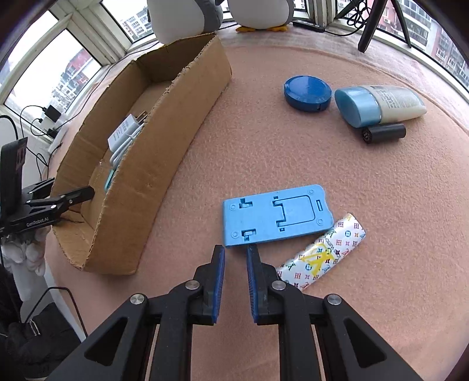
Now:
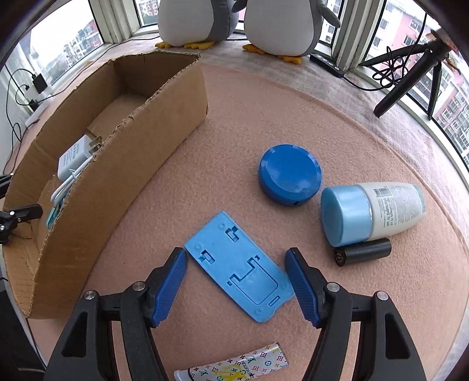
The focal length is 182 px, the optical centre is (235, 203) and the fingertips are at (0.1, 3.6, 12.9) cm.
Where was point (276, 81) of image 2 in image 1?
[274, 45]
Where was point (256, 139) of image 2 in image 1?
[275, 80]
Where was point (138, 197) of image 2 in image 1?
[195, 137]
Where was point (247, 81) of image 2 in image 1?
[252, 50]
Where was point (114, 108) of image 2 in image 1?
[146, 95]
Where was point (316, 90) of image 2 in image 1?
[306, 44]
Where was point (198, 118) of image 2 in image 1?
[227, 77]
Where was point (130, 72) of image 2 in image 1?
[154, 65]
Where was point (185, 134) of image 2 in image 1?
[221, 89]
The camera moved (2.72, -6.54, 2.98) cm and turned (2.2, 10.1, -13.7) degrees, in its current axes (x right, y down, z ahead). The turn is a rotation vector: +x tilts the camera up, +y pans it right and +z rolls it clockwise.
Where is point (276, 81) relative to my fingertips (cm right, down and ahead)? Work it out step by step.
Match in image 1: (274, 45)
Lens distortion: too large to triangulate
Estimated depth: about 18.6 cm
Right of the camera: about 5.2 cm
Down from the camera: about -15.3 cm
Offset = (right, down, depth) - fingertips = (5.2, -15.3, 18.6) - (0.1, 3.6, 12.9) = (5.1, -18.9, 5.7) cm
Between the fingers? no
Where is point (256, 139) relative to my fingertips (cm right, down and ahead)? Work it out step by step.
Match in image 1: (275, 80)
Lens distortion: too large to triangulate
Estimated depth: about 15.3 cm
Right of the camera: about 1.9 cm
Down from the camera: about -5.7 cm
Offset = (right, down, depth) - fingertips = (1.9, -5.7, 15.3) - (0.1, 3.6, 12.9) = (1.8, -9.3, 2.4) cm
Between the fingers? no
